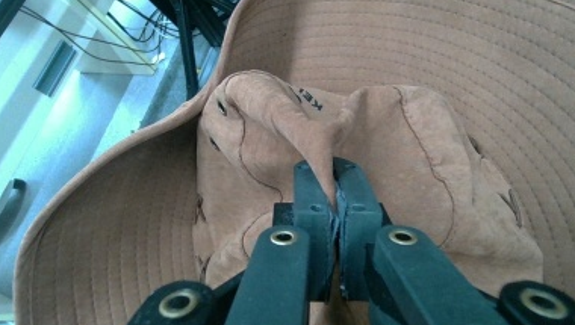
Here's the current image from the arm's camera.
how far is it point 127,127 to point 197,47
a) 0.9 metres
b) 0.5 metres
b
Estimate the camera's range to point 197,47.
a) 5.5 metres
b) 1.6 metres
c) 3.0 metres
b
Distance from camera to point 127,127: does it exceed 0.81 metres?
a) Yes
b) No
a
How far is point 27,40 from where the picture was taken?
a) 0.2 metres
b) 0.4 metres
c) 0.7 metres
d) 1.1 metres
d
How far is point 94,50 from me, looking through this camera?
a) 2.7 metres
b) 1.5 metres
b
Estimate how far from the lens point 156,38 is.
a) 1.7 metres
b) 0.5 metres
c) 0.8 metres
d) 1.2 metres
a
Let me know the depth of point 3,99.
a) 1.1 metres
b) 2.3 metres
a
